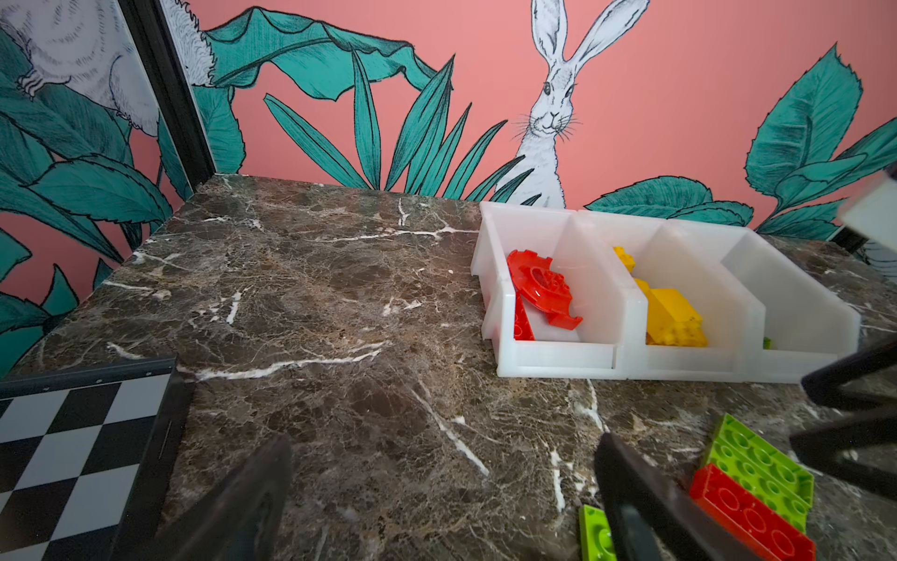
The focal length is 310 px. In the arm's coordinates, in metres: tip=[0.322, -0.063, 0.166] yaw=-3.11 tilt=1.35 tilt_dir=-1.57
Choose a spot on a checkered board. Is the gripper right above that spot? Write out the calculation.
Checkered board: pixel (91, 427)
Going straight down, the gripper lands: below the image
Offset right in the image ≈ -0.192 m
Offset up in the image ≈ 0.053 m
Image right, in the arm's axes = (cos(yaw), sin(yaw)) = (cos(-3.11), sin(-3.11)) = (-1.000, -0.032)
Image up, in the arm's axes = (-sin(yaw), cos(yaw)) = (0.032, -1.000)
Move = offset right · image right + offset up · image up = -0.192 · (-1.000, -0.032) + 0.053 · (0.032, -1.000) = (0.194, -0.047) m
New position = tip + move = (0.322, -0.063) + (0.194, -0.047) = (0.516, -0.110) m
Length of the move = √(0.194² + (-0.047)²) = 0.200 m
Lined up (within 0.02 m)? 0.200 ≥ 0.02, so no
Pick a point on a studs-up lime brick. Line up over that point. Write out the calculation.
Studs-up lime brick: pixel (743, 454)
Going straight down, the gripper lands: below the image
Offset right in the image ≈ 0.276 m
Offset up in the image ≈ 0.066 m
Image right, in the arm's axes = (cos(yaw), sin(yaw)) = (cos(-3.11), sin(-3.11)) = (-1.000, -0.032)
Image up, in the arm's axes = (-sin(yaw), cos(yaw)) = (0.032, -1.000)
Move = offset right · image right + offset up · image up = 0.276 · (-1.000, -0.032) + 0.066 · (0.032, -1.000) = (-0.274, -0.075) m
New position = tip + move = (0.322, -0.063) + (-0.274, -0.075) = (0.048, -0.138) m
Length of the move = √((-0.274)² + (-0.075)²) = 0.284 m
Lined up already (within 0.02 m)? 0.284 ≥ 0.02, so no
